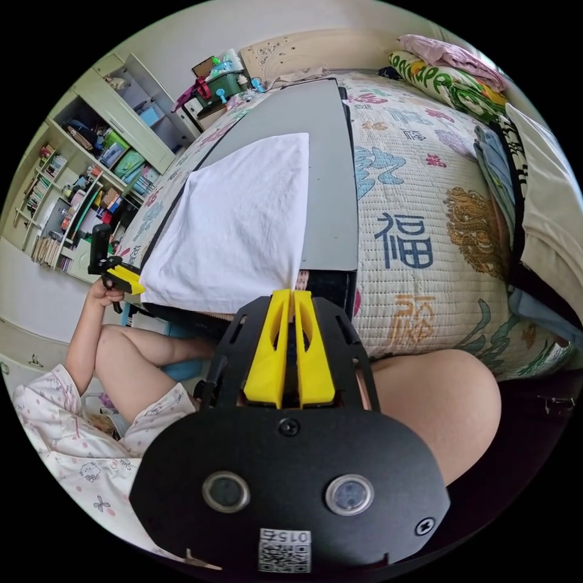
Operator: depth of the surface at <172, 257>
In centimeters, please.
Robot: 28.1 centimeters
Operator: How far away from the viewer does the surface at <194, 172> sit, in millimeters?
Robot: 372 millimeters
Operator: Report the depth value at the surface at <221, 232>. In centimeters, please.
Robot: 25.3 centimeters
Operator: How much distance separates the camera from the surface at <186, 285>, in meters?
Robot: 0.251 meters
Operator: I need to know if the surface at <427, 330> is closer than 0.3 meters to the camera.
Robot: Yes
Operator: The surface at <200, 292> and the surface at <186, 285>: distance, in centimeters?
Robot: 3.8 centimeters
